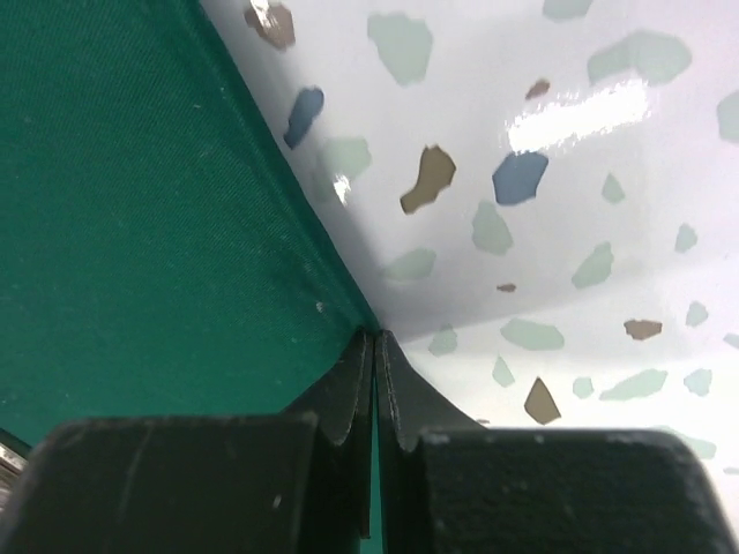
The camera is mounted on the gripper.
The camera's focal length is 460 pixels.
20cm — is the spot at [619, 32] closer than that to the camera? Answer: Yes.
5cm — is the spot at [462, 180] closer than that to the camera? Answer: No.
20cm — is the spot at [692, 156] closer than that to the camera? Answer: Yes.
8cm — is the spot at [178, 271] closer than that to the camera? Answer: No.
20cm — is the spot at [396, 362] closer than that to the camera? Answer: Yes.
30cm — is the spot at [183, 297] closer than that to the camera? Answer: Yes.
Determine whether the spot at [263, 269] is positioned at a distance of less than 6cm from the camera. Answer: No.
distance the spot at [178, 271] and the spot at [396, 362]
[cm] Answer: Around 7.5cm.
